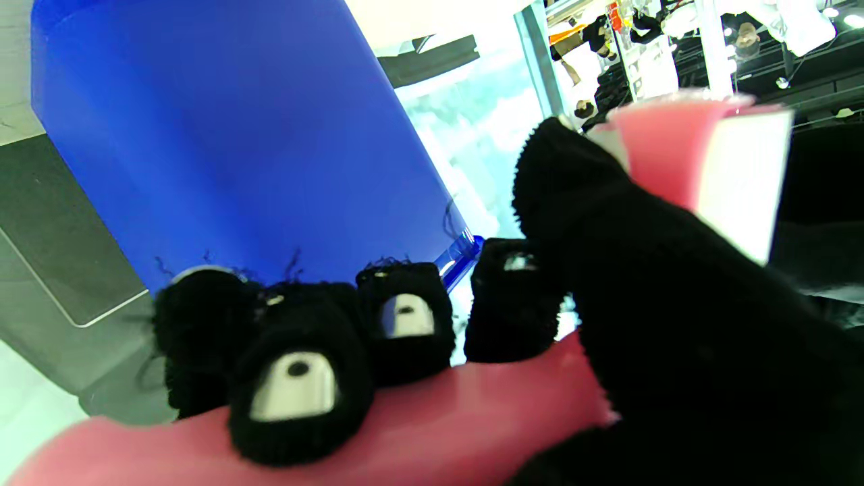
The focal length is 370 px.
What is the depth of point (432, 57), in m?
0.78
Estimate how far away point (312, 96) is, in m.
0.23
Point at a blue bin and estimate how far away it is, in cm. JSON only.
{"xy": [220, 112], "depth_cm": 18.6}
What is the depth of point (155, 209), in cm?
18.5
